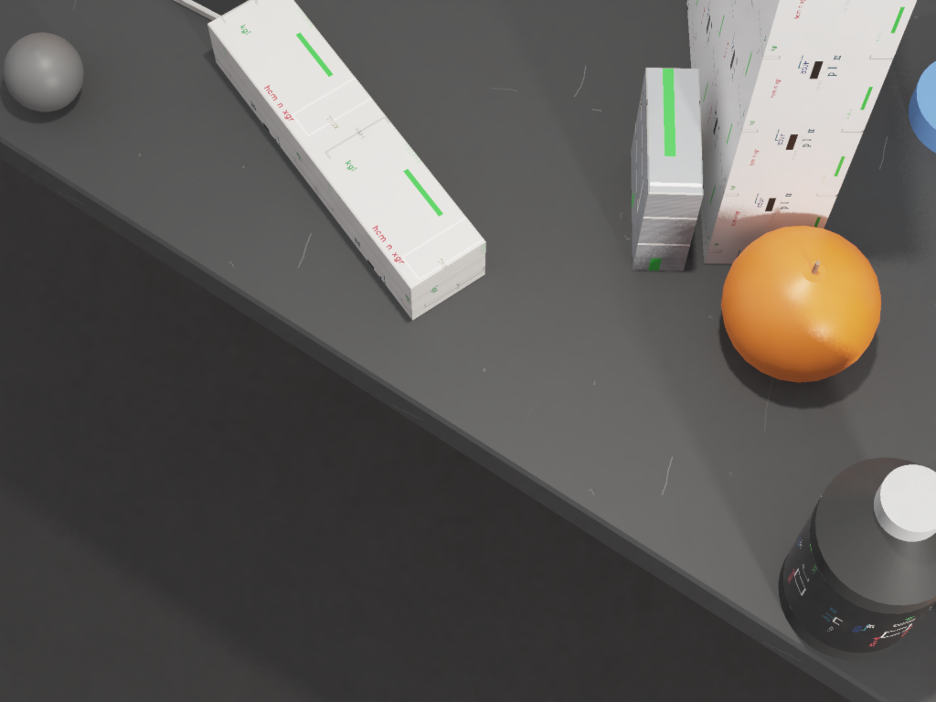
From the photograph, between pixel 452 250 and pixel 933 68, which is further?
pixel 933 68

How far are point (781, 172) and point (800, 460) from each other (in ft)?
0.495

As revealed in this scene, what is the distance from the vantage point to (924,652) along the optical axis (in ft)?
2.855

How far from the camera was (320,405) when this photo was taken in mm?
1605

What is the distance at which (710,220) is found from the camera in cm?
92.8

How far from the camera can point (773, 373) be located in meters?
0.895

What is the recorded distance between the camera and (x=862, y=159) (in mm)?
980

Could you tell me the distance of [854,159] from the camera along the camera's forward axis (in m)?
0.980

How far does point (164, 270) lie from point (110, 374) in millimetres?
113

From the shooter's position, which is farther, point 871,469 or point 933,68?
point 933,68

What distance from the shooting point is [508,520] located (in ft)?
5.126

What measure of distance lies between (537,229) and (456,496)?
25.23 inches

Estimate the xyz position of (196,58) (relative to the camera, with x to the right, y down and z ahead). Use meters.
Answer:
(-0.153, -0.165, 1.004)

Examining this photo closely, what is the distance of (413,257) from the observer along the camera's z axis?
0.910 meters

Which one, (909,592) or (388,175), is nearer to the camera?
(909,592)

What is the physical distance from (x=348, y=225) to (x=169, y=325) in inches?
28.49

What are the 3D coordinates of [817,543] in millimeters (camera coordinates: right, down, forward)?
(155, 85, 789)
